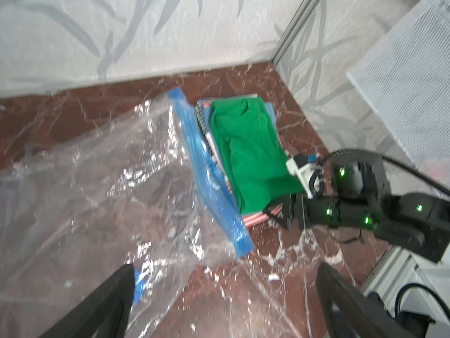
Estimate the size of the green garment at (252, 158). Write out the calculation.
Physical size ≈ 25.9 cm
Opposite edges: (225, 99), (272, 200)
Size in pixels = √((272 - 225)² + (200 - 99)²) = 111 px
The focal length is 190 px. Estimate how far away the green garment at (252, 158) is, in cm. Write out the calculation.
Distance = focal length × physical size / size in pixels = 190 × 25.9 / 111 = 44.3 cm
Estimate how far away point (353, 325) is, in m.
0.07
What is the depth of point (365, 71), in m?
0.49
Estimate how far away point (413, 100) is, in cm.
45.5
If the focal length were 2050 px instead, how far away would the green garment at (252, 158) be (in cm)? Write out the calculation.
Distance = focal length × physical size / size in pixels = 2050 × 25.9 / 111 = 478.3 cm
